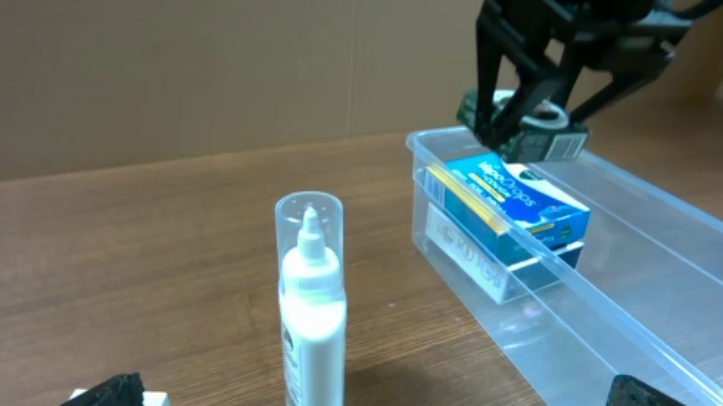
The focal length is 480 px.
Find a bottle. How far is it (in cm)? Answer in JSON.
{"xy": [309, 224], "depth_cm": 20.0}
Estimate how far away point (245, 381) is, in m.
0.30
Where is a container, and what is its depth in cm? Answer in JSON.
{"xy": [686, 309], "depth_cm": 32.8}
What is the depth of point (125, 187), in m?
0.50
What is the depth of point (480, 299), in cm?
34.2
